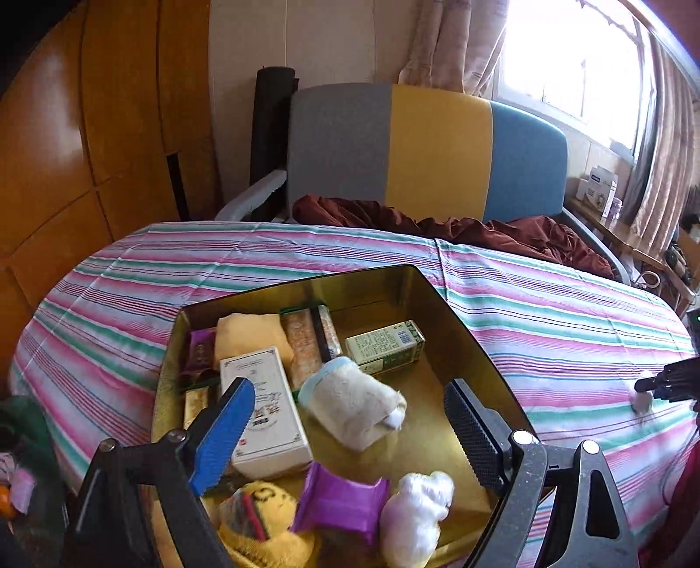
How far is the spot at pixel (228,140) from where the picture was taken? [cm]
Maybe 106.0 centimetres.
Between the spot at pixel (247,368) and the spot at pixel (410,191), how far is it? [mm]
It's about 862 millimetres.
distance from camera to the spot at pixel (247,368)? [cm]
19.7 centimetres from the camera.
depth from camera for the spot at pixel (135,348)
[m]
Somewhere near 0.264 metres.
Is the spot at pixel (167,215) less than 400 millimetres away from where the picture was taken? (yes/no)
no
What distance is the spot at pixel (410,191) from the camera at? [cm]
Depth: 86.8 centimetres.
